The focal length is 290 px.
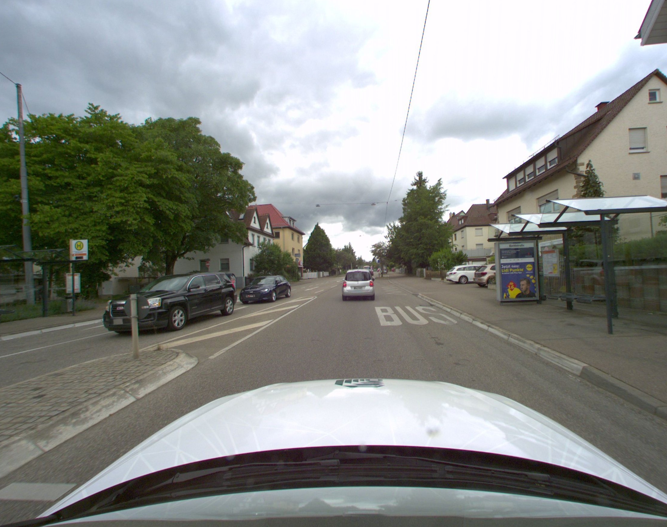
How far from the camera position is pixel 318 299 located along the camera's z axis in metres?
15.8

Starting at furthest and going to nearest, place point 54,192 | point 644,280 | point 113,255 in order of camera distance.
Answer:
point 113,255, point 54,192, point 644,280

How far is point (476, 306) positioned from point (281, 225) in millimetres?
44583

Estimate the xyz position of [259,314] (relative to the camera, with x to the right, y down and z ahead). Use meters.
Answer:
(-2.66, 1.84, 10.81)

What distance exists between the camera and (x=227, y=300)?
11510 mm

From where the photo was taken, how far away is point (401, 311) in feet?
33.6

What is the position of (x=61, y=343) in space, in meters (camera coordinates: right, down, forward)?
(-6.97, 2.04, 8.04)

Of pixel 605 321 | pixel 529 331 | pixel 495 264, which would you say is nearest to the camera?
pixel 529 331

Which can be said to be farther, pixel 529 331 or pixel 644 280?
pixel 644 280

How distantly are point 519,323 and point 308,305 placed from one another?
27.5 ft

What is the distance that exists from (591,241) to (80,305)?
83.6ft

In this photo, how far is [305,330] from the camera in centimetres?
756

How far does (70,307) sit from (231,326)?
10.7m

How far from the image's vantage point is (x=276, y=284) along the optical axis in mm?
16754

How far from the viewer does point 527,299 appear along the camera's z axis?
9.52m

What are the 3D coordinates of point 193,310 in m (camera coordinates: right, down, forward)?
(-4.36, 1.48, 9.49)

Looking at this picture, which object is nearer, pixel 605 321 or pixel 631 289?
pixel 605 321

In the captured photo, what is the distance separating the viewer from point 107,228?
1777 centimetres

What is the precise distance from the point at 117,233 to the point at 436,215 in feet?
118

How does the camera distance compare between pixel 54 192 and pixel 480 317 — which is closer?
pixel 480 317

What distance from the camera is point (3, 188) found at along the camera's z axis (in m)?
16.2

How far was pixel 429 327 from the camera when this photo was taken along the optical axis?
725 centimetres

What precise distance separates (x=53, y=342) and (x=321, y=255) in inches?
2246
